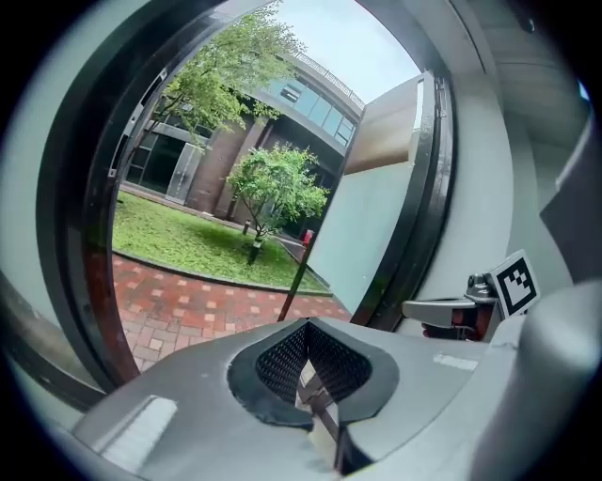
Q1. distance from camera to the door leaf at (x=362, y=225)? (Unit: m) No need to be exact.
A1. 0.72 m.

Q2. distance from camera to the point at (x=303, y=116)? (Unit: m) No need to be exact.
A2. 5.30 m.

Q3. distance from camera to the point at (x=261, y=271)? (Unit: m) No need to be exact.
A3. 2.41 m.

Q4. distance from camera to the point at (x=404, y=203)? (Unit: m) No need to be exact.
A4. 0.51 m.

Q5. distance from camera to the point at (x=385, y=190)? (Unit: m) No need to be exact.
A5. 0.63 m.

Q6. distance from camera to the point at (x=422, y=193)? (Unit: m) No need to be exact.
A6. 0.45 m.

